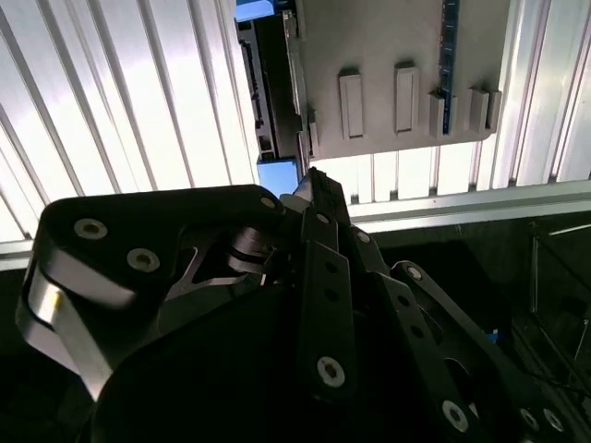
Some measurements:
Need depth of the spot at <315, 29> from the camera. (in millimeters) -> around 289 mm
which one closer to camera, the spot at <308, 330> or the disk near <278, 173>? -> the spot at <308, 330>
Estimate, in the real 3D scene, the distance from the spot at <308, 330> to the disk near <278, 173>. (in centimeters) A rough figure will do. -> around 13 cm
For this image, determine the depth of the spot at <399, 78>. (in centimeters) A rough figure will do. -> around 30 cm
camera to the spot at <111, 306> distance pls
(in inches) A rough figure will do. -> around 3 in
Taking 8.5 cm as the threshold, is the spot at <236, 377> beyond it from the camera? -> no
